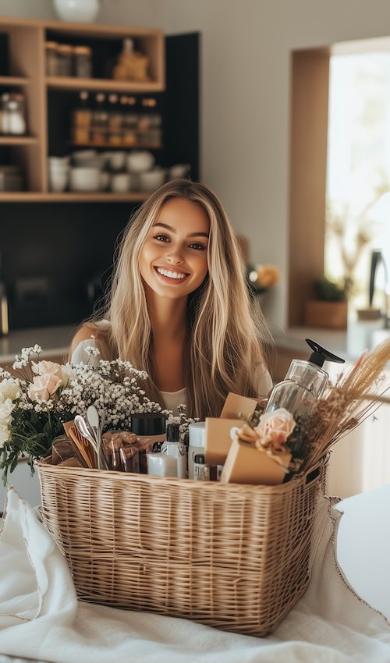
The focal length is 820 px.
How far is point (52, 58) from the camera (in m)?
3.69
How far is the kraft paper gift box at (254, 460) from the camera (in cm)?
99.1
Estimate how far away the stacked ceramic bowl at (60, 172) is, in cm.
377.3
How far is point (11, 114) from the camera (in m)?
3.62
